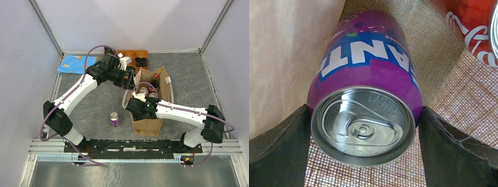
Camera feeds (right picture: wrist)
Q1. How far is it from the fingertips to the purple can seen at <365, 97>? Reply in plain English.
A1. From the fingertips, the distance to the purple can seen at <365, 97> comes to 3.4 cm.

